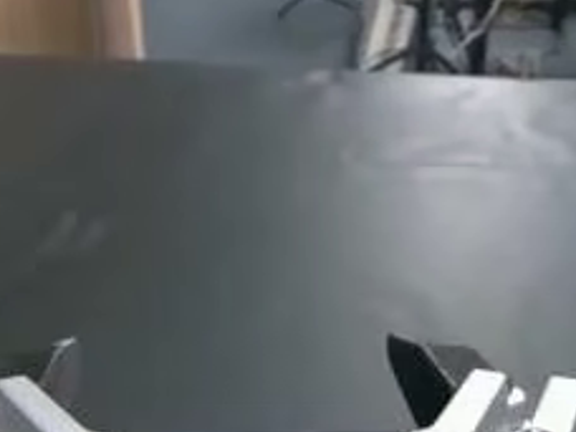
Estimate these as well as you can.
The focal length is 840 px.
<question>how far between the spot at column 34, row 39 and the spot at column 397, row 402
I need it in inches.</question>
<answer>about 73.5 inches</answer>
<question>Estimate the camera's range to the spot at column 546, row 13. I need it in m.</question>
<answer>about 3.493 meters</answer>
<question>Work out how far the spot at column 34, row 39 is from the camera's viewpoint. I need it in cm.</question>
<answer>about 198.3 centimeters</answer>
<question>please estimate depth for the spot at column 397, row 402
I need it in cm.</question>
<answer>about 31.5 centimeters</answer>
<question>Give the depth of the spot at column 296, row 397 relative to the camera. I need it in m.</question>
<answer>about 0.314 meters</answer>
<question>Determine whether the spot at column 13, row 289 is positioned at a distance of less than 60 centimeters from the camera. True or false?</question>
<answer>true</answer>
